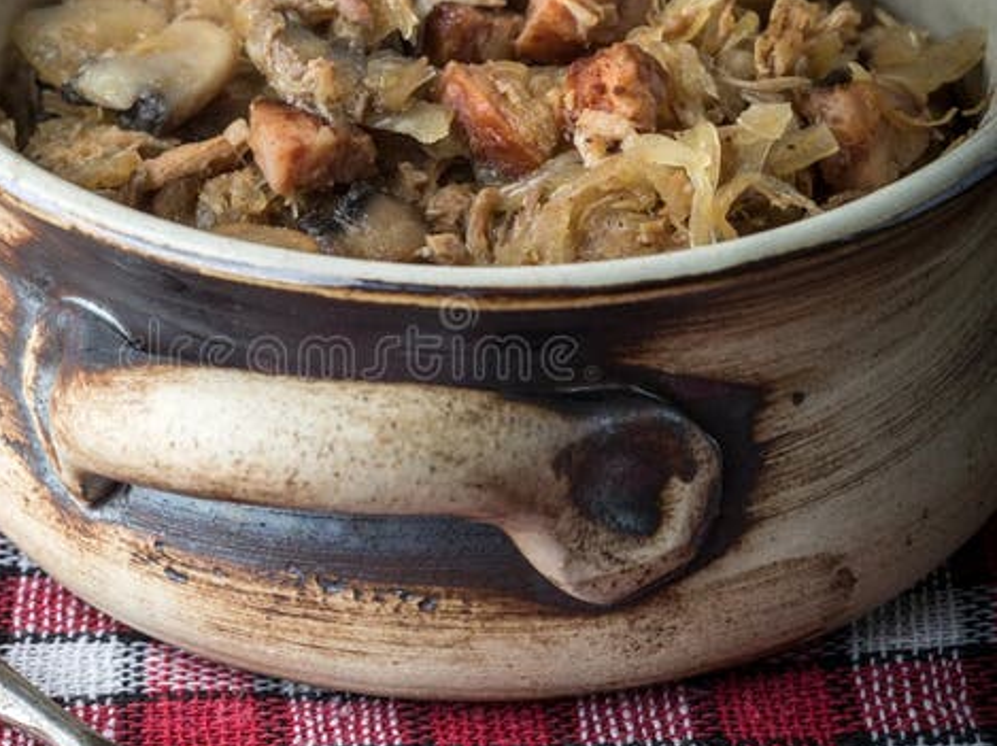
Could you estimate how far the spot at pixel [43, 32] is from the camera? About 52.9 centimeters.
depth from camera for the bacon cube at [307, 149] About 48.5 centimeters.
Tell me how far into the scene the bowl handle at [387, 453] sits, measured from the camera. About 45.0 centimeters.
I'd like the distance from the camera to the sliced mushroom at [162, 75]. About 51.0 centimeters.
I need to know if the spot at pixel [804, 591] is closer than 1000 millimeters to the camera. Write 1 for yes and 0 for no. 1
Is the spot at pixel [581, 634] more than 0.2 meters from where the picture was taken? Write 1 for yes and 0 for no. 1
